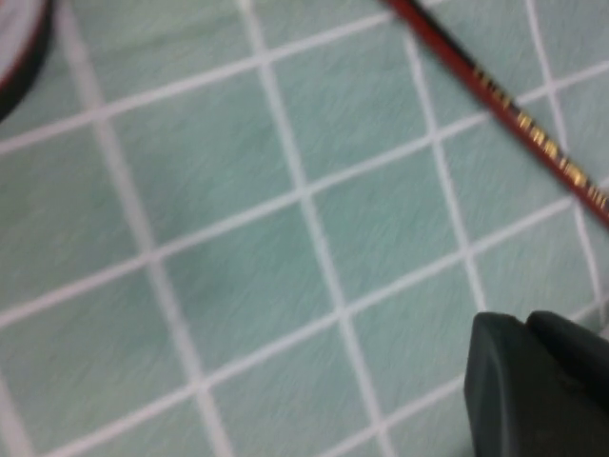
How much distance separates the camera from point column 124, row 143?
About 6.2 in.
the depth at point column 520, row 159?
Roughly 8.0 in.
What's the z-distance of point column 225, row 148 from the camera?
The depth is 6.7 in.
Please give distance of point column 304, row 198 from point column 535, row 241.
roughly 3.5 in
